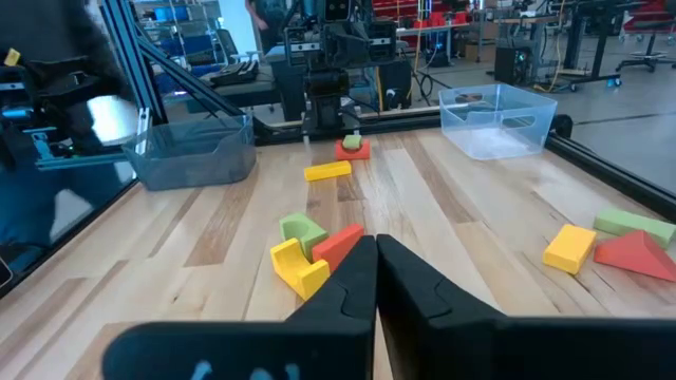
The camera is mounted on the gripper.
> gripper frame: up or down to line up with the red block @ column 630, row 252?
Down.
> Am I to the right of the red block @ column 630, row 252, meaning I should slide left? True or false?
False.
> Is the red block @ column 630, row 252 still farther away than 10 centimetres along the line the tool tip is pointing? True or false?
True.
